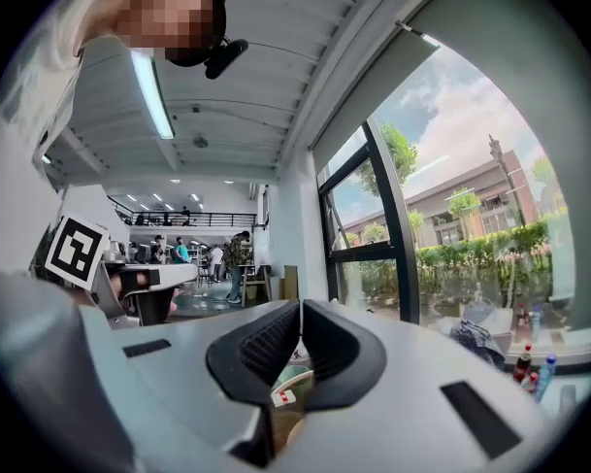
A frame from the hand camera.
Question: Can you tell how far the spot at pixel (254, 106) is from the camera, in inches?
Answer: About 54.3 inches

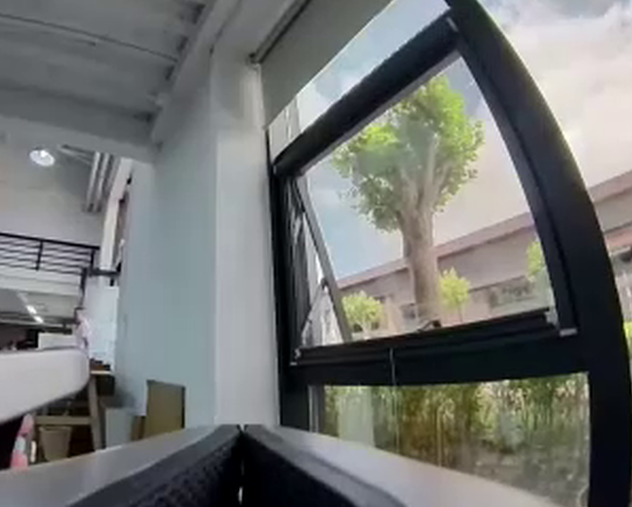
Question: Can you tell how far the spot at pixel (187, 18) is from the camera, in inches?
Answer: About 58.0 inches

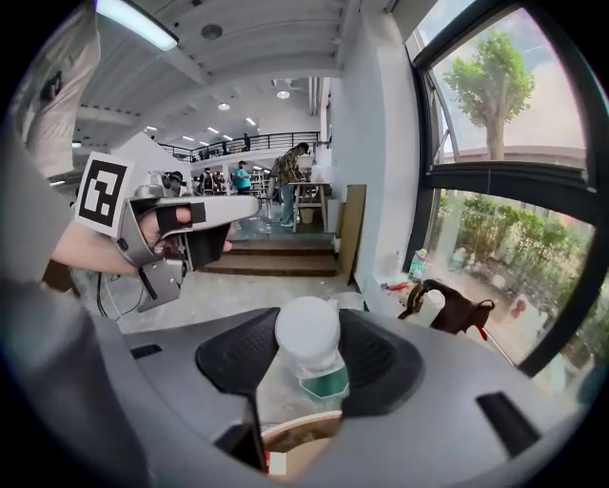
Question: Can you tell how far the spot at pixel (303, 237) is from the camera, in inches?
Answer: About 83.6 inches

